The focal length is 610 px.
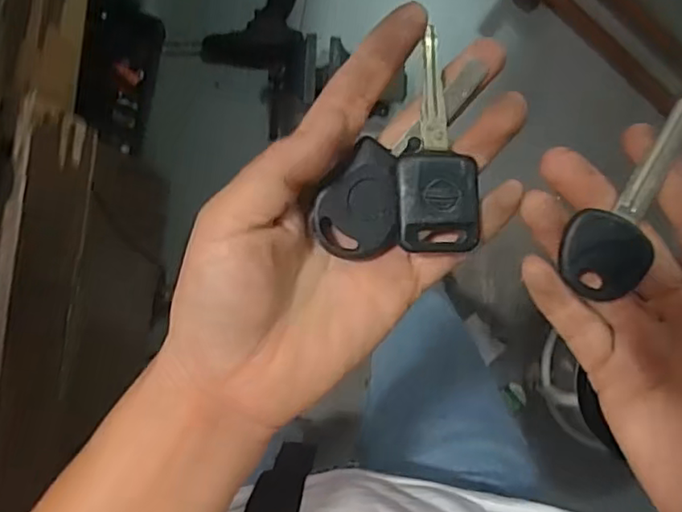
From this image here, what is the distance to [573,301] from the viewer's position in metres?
0.21

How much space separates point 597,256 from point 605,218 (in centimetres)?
1.3

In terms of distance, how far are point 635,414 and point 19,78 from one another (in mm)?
475

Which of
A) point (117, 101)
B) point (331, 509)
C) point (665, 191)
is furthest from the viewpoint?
point (117, 101)

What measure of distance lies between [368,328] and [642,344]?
0.10m

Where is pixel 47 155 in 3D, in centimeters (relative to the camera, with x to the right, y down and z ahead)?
(-22.5, -7.8, 49.2)

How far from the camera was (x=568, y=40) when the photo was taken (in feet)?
3.83

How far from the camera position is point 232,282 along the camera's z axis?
0.648ft

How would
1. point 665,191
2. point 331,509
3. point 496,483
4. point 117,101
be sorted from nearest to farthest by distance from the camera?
point 665,191 → point 331,509 → point 496,483 → point 117,101

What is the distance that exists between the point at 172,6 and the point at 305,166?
112.9 cm

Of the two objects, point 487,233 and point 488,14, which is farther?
point 488,14

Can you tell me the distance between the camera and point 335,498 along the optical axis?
37.5 centimetres

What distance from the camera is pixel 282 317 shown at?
8.44 inches

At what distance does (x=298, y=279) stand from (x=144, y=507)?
0.302ft

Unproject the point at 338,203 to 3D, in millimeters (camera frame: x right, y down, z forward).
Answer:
(-1, -18, 212)

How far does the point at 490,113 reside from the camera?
0.20 m

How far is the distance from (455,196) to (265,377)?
0.293 feet

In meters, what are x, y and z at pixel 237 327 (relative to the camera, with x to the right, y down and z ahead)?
(-0.033, 0.023, 0.202)

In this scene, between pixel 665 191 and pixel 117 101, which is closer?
pixel 665 191

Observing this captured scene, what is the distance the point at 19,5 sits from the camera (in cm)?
45.2

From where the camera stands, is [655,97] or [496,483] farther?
[655,97]

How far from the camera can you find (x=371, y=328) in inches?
8.59

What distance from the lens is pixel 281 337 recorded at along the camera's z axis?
8.39 inches
